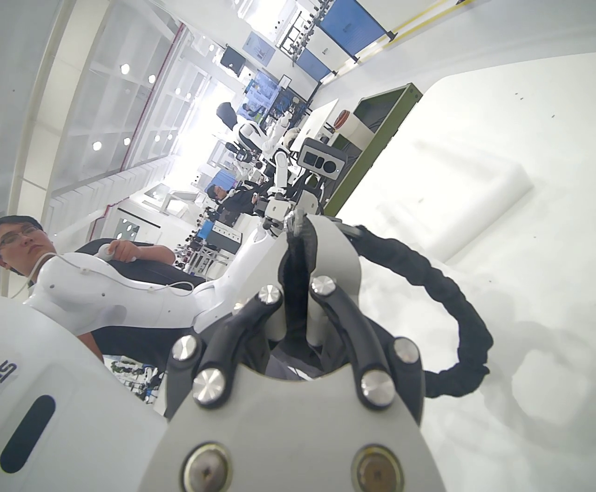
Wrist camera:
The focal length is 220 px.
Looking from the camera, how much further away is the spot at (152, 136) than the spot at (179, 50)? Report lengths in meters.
0.75

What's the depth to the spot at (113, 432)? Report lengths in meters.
0.22

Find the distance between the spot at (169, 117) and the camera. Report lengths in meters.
5.55

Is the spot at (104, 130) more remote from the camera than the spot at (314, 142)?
yes

